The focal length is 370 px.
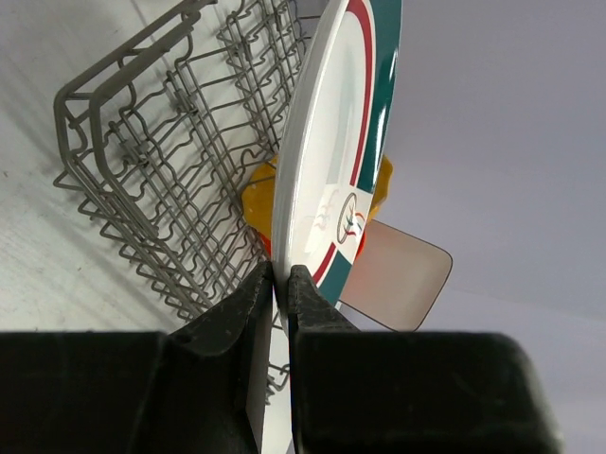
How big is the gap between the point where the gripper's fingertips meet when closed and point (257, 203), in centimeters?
34.1

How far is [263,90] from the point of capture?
50.8 cm

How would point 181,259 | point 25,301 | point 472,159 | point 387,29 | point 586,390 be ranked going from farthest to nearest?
point 586,390, point 472,159, point 181,259, point 25,301, point 387,29

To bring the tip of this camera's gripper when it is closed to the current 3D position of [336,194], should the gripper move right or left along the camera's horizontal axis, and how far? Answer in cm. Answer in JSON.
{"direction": "right", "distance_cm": 3.0}

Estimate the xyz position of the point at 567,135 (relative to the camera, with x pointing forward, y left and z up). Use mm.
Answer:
(537, -398, 139)

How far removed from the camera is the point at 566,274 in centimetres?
75.5

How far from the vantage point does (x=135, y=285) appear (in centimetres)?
37.2

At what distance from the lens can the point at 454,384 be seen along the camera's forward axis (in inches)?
1.23

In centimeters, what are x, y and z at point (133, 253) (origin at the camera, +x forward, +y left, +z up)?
(35.3, 15.4, -2.2)

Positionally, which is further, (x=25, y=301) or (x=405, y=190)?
(x=405, y=190)

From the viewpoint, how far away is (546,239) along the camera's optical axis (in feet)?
2.31

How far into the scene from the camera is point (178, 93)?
0.37 meters

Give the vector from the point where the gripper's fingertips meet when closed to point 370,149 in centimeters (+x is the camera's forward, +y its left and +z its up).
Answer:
(11.0, -5.8, 7.3)

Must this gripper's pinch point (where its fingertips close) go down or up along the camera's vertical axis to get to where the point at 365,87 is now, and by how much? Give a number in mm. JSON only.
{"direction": "up", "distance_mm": 102}

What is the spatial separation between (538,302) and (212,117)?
2.766 ft

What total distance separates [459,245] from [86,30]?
2.526ft

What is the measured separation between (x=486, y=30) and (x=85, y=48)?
0.46 meters

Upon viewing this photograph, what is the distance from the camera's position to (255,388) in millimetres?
81

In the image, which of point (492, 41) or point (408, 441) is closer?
point (408, 441)

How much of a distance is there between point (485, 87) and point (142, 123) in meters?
0.47

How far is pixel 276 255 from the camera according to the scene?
0.415 feet

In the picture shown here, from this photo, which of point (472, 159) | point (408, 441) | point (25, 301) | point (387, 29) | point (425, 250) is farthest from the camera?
point (472, 159)

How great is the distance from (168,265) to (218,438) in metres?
0.36

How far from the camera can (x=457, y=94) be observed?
21.84 inches

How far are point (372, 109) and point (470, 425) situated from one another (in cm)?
23.5

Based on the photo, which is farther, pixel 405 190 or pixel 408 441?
pixel 405 190

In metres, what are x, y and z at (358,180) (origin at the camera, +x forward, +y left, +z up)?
(0.256, -0.043, 0.035)
